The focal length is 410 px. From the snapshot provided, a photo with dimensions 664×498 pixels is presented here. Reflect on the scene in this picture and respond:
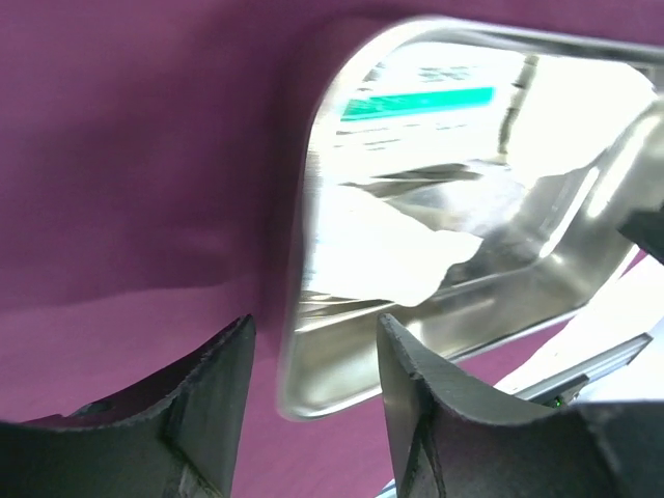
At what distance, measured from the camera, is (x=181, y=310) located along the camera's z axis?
0.16 meters

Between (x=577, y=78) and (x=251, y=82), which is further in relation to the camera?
(x=577, y=78)

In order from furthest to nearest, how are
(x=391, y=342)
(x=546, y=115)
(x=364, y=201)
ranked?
(x=546, y=115) > (x=364, y=201) > (x=391, y=342)

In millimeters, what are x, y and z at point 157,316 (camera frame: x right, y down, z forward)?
(-72, 26, 159)

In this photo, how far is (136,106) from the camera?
0.11 meters

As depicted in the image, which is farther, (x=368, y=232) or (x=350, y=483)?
(x=350, y=483)

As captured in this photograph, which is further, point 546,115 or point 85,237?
point 546,115

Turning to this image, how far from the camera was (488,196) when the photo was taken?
20.3 cm

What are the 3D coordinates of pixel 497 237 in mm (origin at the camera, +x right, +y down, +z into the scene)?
(90, -9, 230)

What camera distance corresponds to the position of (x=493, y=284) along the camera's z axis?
25.4 centimetres

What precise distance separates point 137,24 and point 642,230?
0.25m

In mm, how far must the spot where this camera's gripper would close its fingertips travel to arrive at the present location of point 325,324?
53

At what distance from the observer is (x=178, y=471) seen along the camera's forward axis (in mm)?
71

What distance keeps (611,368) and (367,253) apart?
754 millimetres

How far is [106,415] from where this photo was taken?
0.07m

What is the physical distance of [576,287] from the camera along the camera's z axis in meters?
0.27

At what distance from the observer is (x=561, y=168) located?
0.713 ft

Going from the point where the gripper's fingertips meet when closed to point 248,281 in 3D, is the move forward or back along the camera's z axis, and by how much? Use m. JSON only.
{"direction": "forward", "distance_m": 0.023}

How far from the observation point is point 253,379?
0.705 ft

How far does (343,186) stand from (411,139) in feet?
0.11

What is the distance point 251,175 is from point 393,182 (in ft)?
0.19

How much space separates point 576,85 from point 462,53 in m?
0.07

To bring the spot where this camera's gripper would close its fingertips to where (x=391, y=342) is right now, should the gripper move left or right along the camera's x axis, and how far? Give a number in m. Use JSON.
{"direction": "right", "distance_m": 0.023}

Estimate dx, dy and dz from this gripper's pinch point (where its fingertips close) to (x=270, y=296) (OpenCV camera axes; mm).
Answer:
(-23, -5, 35)

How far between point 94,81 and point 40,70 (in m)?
0.01

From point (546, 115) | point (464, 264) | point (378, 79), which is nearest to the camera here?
point (378, 79)

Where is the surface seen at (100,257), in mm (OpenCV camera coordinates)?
(-79, 2, 133)
